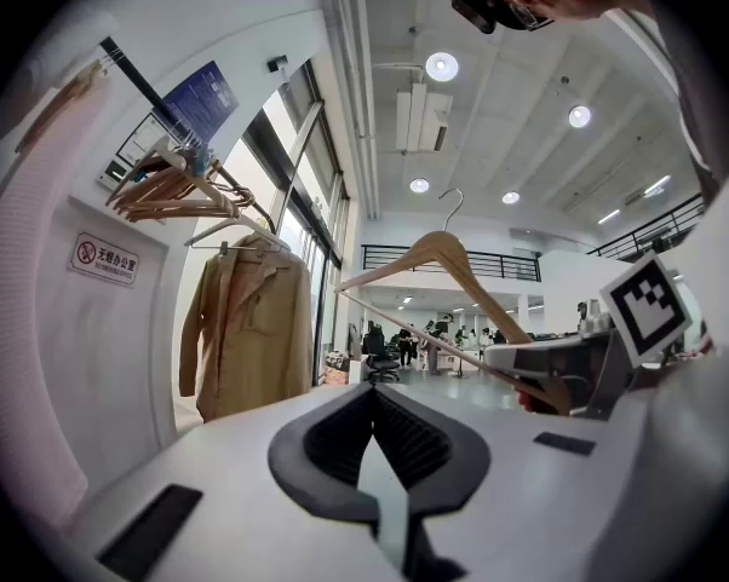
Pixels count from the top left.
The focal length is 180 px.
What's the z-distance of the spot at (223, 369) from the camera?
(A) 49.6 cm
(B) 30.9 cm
A

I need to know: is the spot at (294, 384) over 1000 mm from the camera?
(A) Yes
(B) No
B

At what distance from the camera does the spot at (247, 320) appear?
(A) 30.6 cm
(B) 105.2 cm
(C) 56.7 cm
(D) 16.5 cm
C

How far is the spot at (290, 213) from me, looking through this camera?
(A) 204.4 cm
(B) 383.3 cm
A

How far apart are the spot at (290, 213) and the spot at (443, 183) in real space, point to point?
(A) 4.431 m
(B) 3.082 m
A

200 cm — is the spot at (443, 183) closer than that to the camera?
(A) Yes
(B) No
B

